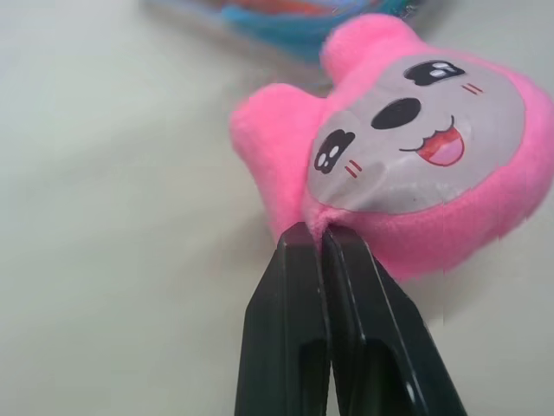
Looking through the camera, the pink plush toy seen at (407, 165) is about 8 cm away.
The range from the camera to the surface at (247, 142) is 12 cm.
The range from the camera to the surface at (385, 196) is 8 cm.
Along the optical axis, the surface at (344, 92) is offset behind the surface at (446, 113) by 3 cm.
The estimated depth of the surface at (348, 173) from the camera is 9 cm.
